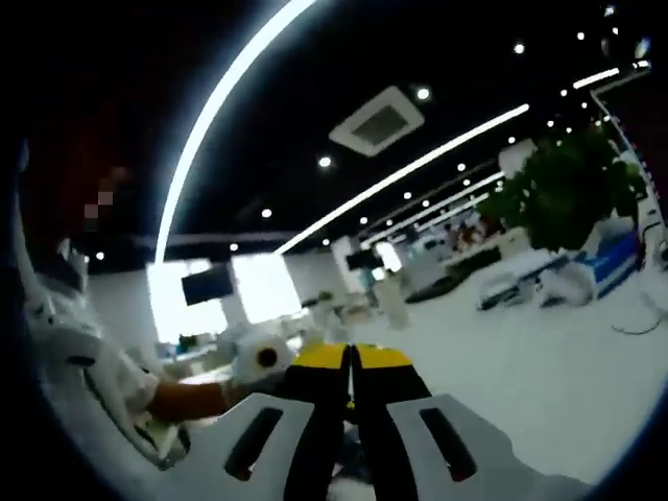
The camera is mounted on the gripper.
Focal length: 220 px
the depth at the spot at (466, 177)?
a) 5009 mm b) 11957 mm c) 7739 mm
a
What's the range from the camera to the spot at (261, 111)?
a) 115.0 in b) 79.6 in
b
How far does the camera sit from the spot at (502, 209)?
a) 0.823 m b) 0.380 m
b
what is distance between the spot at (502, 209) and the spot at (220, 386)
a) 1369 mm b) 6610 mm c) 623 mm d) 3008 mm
c
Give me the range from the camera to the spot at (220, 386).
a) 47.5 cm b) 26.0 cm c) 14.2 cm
b
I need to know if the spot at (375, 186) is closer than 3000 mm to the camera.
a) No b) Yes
a
